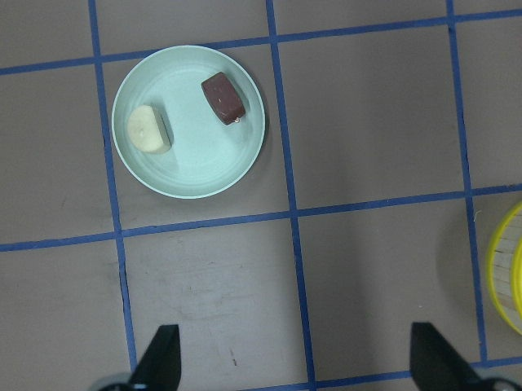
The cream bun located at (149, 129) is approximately 46 mm in width.
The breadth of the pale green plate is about 199 mm.
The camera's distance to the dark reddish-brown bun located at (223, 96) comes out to 471 mm.
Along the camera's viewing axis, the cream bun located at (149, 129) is 478 mm out.
